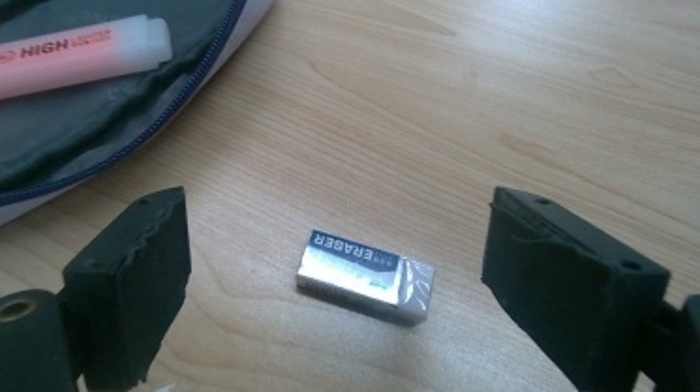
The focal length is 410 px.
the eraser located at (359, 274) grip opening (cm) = 2
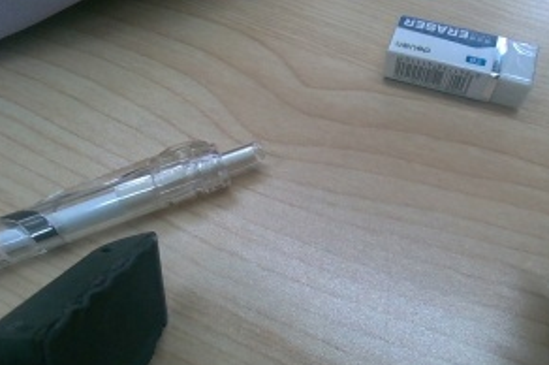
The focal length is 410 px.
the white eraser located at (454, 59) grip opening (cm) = 2
